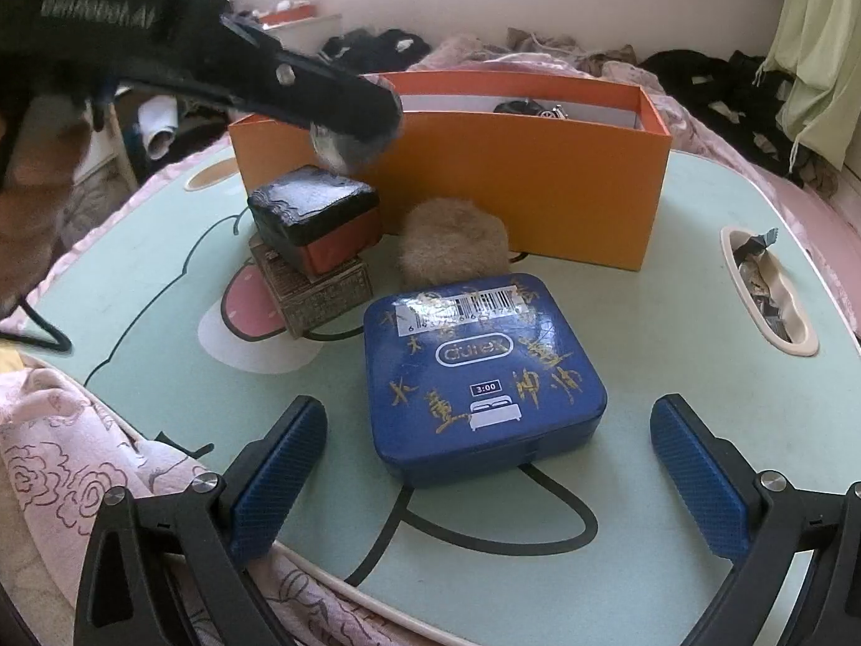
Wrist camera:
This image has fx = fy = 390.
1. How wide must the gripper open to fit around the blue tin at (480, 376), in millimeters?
roughly 63 mm
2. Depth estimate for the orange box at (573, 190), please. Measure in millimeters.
153 mm, roughly.
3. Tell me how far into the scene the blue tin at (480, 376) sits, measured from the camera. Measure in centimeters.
Maybe 10.3 cm.
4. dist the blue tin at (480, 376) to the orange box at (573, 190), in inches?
Around 3.5 in, point to point.
